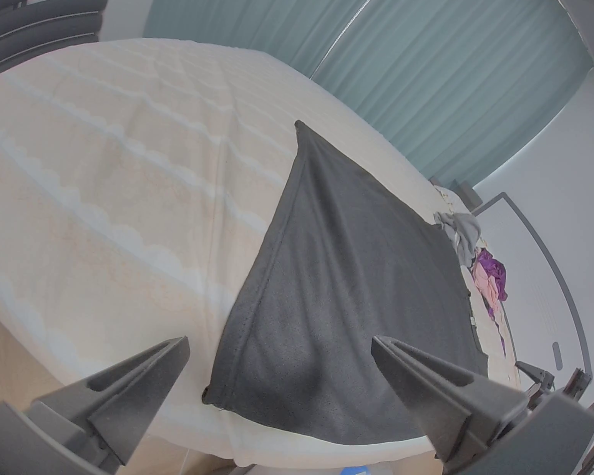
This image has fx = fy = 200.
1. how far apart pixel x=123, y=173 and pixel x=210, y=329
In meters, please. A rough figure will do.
0.14 m
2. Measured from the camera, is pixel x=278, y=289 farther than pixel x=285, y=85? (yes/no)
no
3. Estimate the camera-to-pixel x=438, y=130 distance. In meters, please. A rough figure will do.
1.32 m
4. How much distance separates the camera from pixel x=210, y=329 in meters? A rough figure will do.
0.11 m
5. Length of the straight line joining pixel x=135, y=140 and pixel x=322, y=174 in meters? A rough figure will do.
0.23 m
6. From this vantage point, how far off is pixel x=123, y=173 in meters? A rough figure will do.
0.12 m
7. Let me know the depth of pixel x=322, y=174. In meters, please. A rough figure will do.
0.28 m
